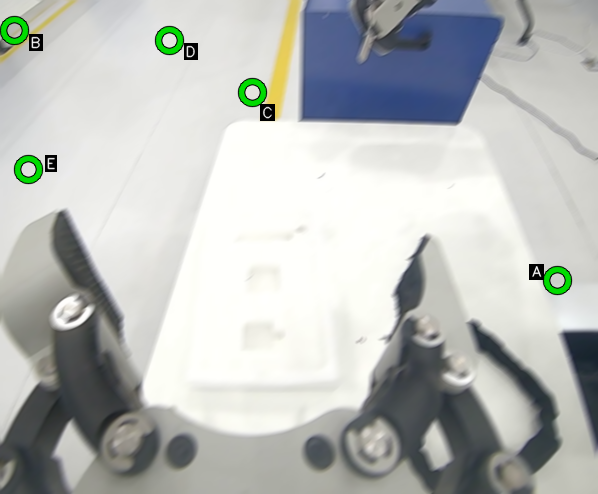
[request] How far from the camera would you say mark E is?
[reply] 1.51 m
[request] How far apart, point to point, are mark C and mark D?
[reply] 1.05 m
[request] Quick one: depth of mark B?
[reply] 2.46 m
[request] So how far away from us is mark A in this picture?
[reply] 1.27 m
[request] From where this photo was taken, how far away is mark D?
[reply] 2.27 m
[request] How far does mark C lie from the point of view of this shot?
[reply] 1.88 m
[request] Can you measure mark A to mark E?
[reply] 2.47 m
